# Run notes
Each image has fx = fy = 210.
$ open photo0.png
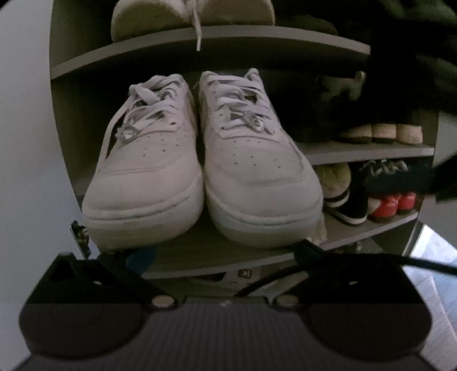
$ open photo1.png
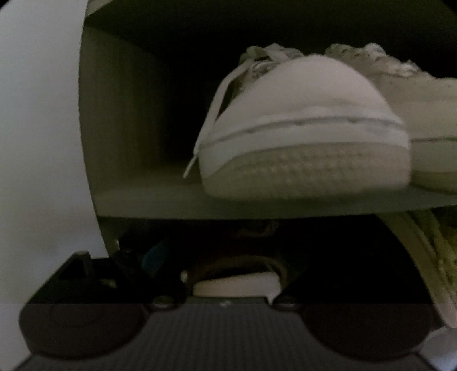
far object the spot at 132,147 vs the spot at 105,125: The spot at 132,147
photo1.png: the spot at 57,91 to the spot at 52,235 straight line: 11.7 cm
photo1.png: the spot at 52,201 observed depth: 12.4 cm
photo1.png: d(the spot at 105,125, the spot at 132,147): 5.3 cm
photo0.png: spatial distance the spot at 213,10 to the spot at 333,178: 30.9 cm
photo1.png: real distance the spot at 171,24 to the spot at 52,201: 21.6 cm
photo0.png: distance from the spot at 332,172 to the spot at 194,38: 29.2 cm
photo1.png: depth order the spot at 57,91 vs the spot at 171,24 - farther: The spot at 171,24
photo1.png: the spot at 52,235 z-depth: 12.1 cm
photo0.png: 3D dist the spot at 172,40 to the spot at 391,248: 75.2 cm
